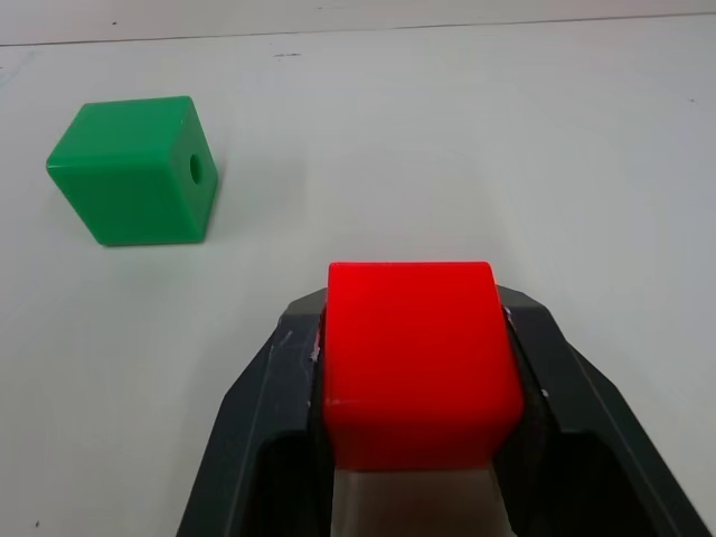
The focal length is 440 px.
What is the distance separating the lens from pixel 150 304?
11.1 cm

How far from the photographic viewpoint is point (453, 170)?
14.4 cm

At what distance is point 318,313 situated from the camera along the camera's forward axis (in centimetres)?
7.3

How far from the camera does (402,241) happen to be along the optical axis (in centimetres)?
12.4

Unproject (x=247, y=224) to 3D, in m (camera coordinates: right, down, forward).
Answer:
(-0.033, -0.012, 0.130)

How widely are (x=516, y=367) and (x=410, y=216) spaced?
73mm

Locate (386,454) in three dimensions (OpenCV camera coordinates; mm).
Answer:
(5, 31, 72)

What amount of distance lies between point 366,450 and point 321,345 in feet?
0.063

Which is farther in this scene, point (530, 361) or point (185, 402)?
point (185, 402)

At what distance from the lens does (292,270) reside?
0.118 meters

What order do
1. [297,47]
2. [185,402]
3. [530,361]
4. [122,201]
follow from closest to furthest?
1. [530,361]
2. [185,402]
3. [122,201]
4. [297,47]

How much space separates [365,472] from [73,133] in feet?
0.355

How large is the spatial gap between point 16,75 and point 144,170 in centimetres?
16.4

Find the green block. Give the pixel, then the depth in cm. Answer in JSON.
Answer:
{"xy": [134, 171], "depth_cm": 10.6}

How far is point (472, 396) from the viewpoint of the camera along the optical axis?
0.062m

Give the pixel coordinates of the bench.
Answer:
(537, 135)

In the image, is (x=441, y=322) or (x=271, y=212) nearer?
(x=441, y=322)

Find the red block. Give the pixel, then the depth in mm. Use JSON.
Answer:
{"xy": [417, 358], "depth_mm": 65}

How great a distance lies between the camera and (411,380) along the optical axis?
0.063 m

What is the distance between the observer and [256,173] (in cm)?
14.6
